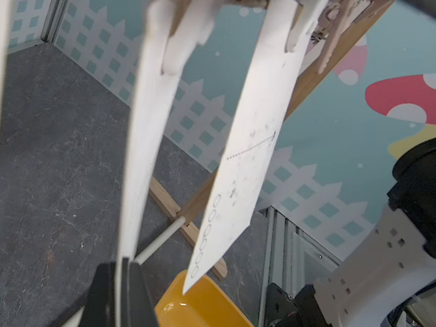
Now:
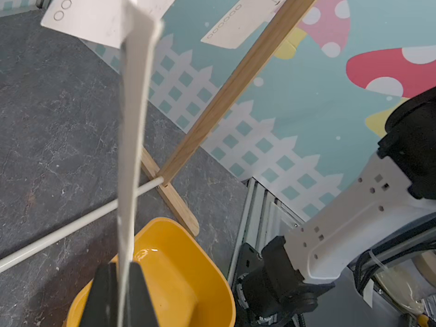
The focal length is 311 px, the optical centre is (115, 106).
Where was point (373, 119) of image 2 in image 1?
[396, 146]
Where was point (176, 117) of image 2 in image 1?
[188, 147]
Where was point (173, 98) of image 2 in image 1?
[185, 127]
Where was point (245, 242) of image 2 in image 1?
[271, 282]
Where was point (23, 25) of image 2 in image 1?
[30, 62]
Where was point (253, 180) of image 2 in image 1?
[272, 209]
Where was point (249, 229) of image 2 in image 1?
[274, 266]
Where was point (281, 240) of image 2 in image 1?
[310, 289]
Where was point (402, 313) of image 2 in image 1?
out of view
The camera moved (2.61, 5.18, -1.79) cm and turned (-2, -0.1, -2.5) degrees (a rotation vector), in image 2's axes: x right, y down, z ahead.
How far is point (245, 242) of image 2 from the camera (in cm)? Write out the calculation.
Same point in image 1: (271, 282)
Lens distortion: small, but non-square pixels can throw off triangulation
Depth ≈ 61.1 cm
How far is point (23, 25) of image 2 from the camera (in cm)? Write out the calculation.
Same point in image 1: (30, 62)
Lens distortion: small, but non-square pixels can throw off triangulation
Depth ≈ 77.3 cm
